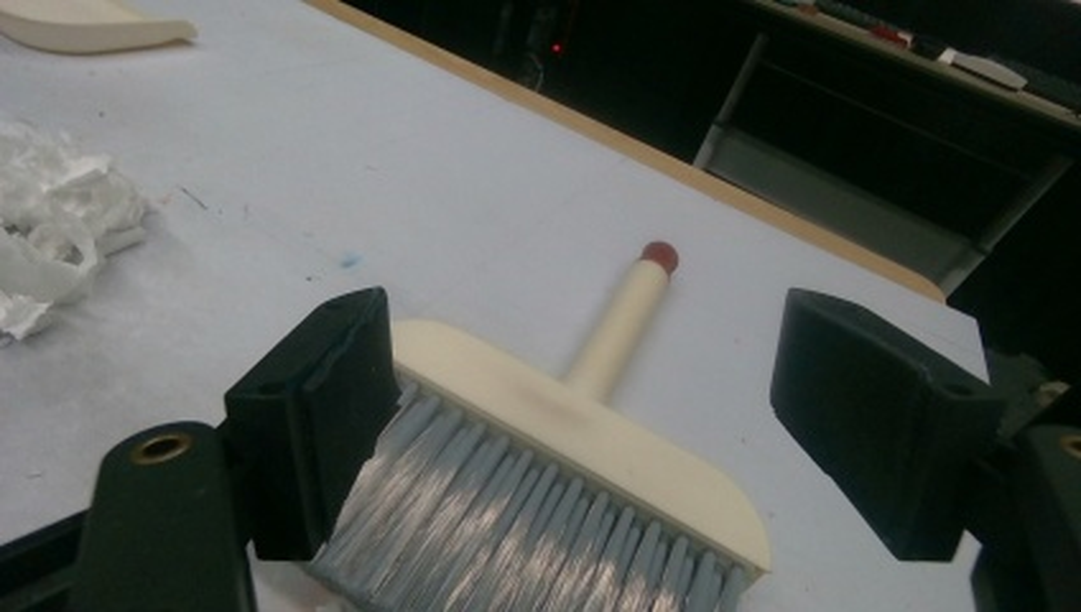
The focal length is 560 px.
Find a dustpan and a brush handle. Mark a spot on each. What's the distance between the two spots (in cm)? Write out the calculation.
Dustpan: pixel (62, 26), depth ≈ 33.8 cm
Brush handle: pixel (595, 373), depth ≈ 24.6 cm
Gap across the image ≈ 37.6 cm
Depth gap = 33.8 - 24.6 = 9.2 cm
Straight-line distance = √(gap across the image² + depth gap²) = √(37.6² + 9.2²) = 38.7 cm
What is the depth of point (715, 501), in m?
0.200
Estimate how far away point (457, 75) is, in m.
0.507
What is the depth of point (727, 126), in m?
1.663
